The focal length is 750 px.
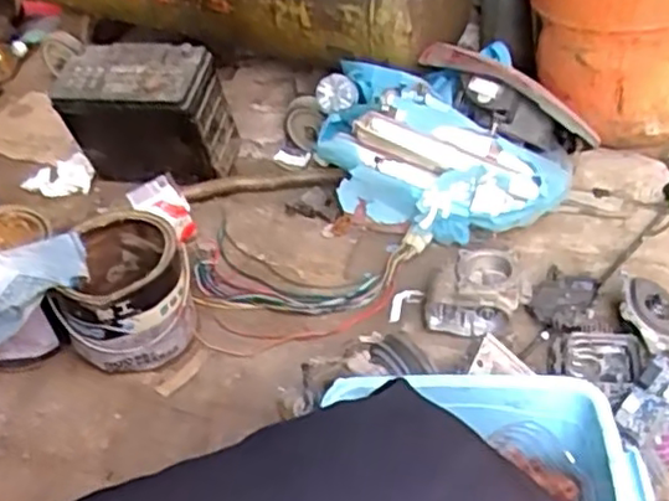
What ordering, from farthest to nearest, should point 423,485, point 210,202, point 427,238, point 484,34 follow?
point 484,34
point 210,202
point 427,238
point 423,485

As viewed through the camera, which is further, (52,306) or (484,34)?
(484,34)

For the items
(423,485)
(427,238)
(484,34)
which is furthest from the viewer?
(484,34)

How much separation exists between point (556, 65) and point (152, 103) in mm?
609

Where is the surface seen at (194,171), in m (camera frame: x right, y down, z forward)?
(-0.233, -0.131, 1.249)

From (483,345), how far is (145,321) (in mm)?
413

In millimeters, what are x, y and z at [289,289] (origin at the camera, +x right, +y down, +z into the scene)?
(-64, 56, 1081)

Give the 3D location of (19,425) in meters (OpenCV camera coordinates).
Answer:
(-0.399, 0.222, 0.953)

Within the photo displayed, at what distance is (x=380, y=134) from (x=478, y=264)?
10.03 inches

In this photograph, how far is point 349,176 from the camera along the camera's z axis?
1.102m

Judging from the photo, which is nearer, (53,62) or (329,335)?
(329,335)

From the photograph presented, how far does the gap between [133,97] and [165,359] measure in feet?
1.364

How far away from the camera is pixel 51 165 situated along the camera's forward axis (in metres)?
1.383

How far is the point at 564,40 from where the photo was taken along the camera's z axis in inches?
41.95

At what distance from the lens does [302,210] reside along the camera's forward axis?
3.937 ft

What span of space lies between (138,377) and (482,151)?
22.11 inches

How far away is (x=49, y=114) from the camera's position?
153.6 cm

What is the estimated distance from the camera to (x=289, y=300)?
1.058m

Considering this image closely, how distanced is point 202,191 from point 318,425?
0.964 m

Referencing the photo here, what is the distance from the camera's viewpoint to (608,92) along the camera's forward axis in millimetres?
1054

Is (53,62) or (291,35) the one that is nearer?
(291,35)

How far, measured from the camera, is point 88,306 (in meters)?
0.900

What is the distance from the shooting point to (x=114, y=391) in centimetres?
97.1
